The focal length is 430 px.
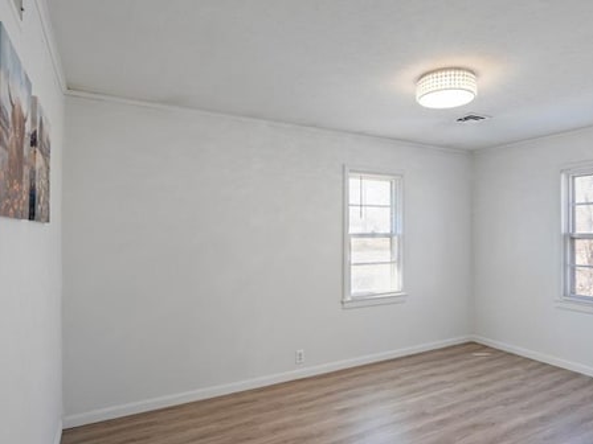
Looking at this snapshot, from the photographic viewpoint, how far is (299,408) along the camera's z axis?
3547 millimetres

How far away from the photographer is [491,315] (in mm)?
5265

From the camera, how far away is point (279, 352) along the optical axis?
4.23 metres

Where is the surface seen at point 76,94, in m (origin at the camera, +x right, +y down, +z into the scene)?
(-1.66, -0.97, 3.49)

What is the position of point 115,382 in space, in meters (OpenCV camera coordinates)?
(-1.44, 1.30, 3.55)

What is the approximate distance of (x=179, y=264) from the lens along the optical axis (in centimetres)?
382

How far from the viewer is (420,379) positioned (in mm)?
4134

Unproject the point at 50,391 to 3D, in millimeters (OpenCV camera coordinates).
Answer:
(-1476, 1037, 2713)

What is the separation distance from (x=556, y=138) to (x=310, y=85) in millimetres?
3032

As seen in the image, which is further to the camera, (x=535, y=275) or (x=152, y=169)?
(x=535, y=275)

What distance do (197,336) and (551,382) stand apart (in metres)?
3.42

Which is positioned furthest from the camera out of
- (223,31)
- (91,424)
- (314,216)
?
(314,216)

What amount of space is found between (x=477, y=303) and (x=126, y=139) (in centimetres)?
455

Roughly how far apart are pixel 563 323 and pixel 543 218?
1.18 m

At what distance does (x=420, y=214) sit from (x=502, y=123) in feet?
4.88

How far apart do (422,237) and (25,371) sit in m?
4.31

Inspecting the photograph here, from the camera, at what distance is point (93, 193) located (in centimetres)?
354

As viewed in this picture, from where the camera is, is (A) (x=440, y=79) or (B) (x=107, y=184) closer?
(A) (x=440, y=79)

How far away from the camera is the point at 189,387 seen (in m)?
3.82

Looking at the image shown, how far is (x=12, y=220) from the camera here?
5.39 feet

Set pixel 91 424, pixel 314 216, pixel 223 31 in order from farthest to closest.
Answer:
1. pixel 314 216
2. pixel 91 424
3. pixel 223 31

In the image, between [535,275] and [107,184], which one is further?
[535,275]

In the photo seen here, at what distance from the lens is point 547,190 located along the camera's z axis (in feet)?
15.0
